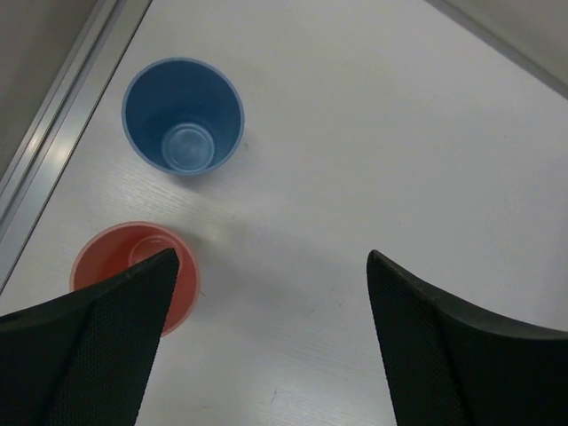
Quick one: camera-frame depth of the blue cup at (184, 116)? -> Roughly 36.6 centimeters.
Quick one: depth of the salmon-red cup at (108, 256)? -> Roughly 27.8 centimeters.
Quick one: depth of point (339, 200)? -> Roughly 42.2 centimeters.
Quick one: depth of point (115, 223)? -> Roughly 36.1 centimeters.
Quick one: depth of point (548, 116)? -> Roughly 50.4 centimeters.
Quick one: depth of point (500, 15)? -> Roughly 45.5 centimeters.
